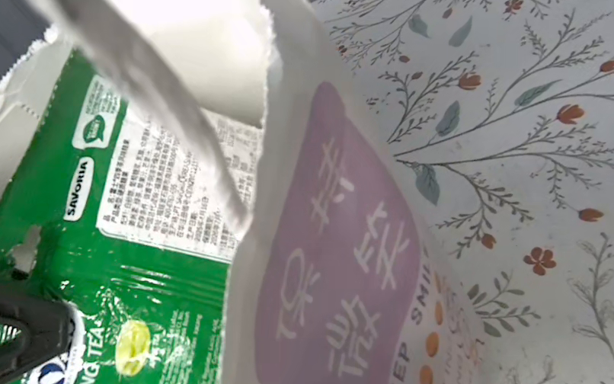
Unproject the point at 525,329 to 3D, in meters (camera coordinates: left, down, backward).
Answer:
(-0.125, 0.078, -0.332)

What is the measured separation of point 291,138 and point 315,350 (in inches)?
1.75

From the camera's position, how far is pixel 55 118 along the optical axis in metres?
0.17

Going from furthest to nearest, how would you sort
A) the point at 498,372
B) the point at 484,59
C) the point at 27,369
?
1. the point at 484,59
2. the point at 498,372
3. the point at 27,369

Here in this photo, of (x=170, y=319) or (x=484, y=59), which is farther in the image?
(x=484, y=59)

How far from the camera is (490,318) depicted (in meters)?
0.34

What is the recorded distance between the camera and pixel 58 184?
6.47 inches

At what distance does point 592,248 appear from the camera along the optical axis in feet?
1.13

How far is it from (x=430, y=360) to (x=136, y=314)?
0.10 metres

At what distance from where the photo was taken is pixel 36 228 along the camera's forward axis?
160 millimetres

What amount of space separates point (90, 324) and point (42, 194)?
0.04m

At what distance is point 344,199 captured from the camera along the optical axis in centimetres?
13.0

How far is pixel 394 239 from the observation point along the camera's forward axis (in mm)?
158

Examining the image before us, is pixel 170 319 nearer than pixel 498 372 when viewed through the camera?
Yes

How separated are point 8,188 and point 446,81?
14.24 inches

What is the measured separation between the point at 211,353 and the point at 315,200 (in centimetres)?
7.1

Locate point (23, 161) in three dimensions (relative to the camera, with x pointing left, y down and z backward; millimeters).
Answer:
(102, -10, -168)

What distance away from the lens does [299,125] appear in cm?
11.1

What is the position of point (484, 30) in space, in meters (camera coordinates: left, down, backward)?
(-0.136, -0.121, -0.460)

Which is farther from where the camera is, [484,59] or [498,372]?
[484,59]

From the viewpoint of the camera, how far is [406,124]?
17.33 inches

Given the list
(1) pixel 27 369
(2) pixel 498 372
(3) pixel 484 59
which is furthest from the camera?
(3) pixel 484 59

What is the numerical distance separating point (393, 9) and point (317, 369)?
17.61 inches
